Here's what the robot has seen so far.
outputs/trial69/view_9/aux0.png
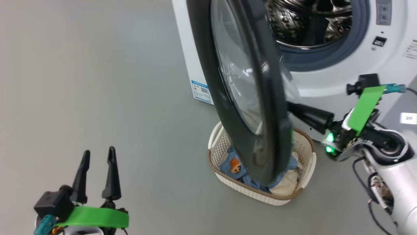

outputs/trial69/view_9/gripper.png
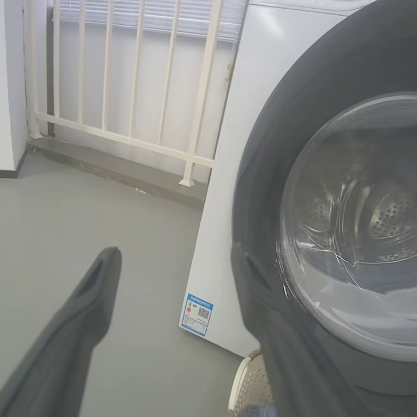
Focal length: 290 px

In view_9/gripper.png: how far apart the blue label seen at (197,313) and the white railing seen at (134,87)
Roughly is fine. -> 134 centimeters
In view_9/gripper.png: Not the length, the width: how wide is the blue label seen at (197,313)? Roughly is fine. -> 7 centimeters
